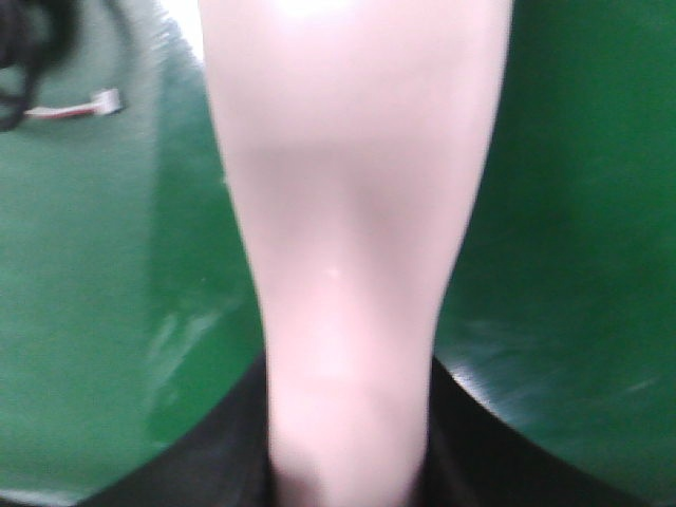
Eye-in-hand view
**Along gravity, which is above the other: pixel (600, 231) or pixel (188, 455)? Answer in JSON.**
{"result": "pixel (188, 455)"}

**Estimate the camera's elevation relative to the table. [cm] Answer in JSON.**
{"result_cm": 16.6}

